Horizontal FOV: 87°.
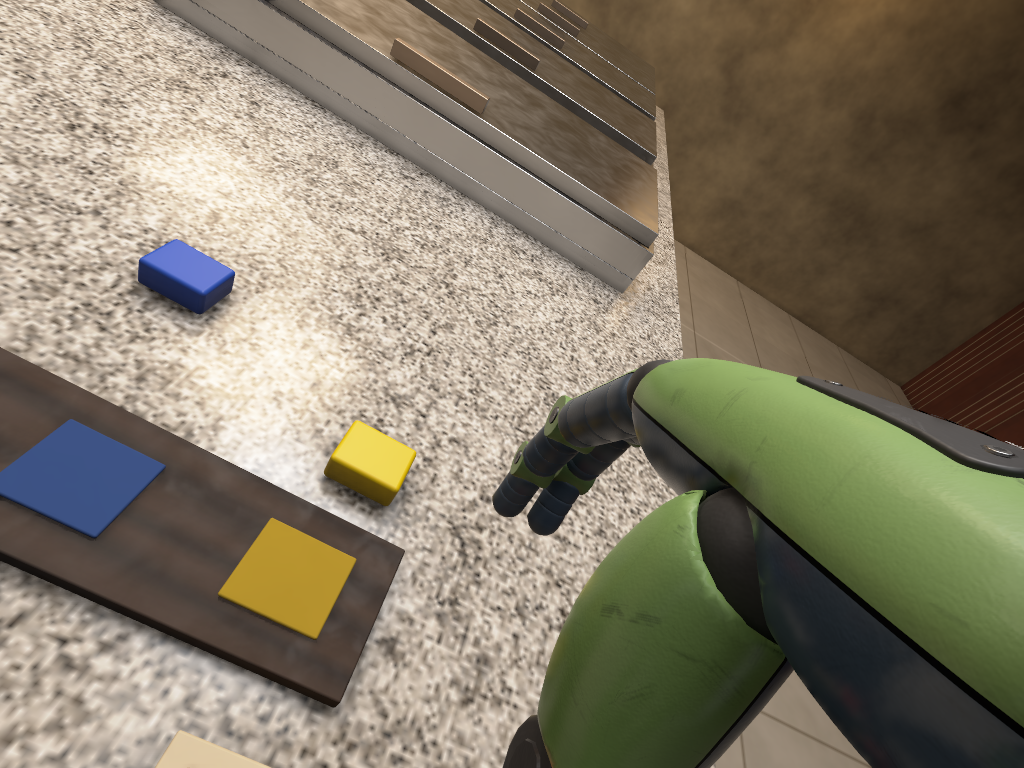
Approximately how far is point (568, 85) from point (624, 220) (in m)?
0.777

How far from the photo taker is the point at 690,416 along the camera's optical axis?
0.095 metres

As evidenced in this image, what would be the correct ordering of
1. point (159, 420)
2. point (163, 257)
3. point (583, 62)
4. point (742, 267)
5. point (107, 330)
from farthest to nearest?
point (742, 267), point (583, 62), point (163, 257), point (107, 330), point (159, 420)

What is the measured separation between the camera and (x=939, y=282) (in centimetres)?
459.2

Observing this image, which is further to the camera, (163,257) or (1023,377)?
(1023,377)

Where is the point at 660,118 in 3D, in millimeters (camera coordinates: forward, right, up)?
(2919, 807, 1443)

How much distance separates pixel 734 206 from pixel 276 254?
462.9cm

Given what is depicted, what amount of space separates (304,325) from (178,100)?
49.7 centimetres

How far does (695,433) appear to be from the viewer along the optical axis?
0.092 meters

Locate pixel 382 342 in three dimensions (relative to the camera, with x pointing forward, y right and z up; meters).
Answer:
(0.712, -0.172, 0.055)

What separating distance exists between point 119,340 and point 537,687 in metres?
0.529

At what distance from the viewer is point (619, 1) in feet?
12.775

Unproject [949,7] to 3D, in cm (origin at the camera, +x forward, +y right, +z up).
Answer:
(355.4, 289.5, 249.2)

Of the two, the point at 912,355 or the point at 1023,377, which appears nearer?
the point at 1023,377

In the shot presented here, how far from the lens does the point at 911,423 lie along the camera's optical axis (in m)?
0.068

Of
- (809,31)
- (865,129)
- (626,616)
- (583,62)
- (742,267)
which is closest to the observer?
(626,616)

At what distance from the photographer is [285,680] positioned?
1.322 ft

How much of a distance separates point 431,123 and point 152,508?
0.877 metres

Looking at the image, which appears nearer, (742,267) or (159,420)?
(159,420)

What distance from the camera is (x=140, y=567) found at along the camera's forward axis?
40.3 centimetres

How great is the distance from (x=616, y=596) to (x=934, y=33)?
16.943 feet

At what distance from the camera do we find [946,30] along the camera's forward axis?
11.891 feet

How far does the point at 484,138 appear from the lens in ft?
3.478
